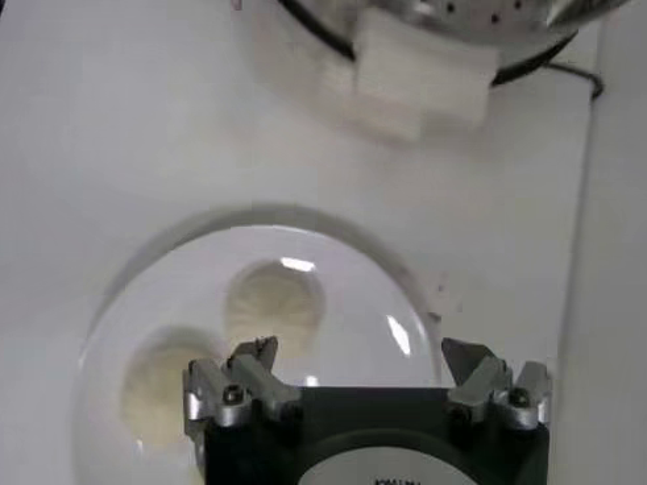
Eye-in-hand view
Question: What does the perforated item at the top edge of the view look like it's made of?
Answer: It looks like it's made of shiny metal.

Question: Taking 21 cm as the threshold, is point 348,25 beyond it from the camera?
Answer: Yep

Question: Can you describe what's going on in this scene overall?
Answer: A gripper with two open jaws is reaching over a pale work surface, where round, cream-coloured bun-like items sit on a glossy dish. At the top, part of a perforated, shiny container and a dark cable can be seen.

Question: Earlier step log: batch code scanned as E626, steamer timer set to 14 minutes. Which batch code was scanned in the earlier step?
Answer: The batch code scanned was E626.

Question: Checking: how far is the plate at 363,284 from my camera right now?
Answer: 40.8 cm

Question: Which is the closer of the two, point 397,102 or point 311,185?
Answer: Point 397,102

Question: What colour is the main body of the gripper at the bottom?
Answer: Black or very dark grey.

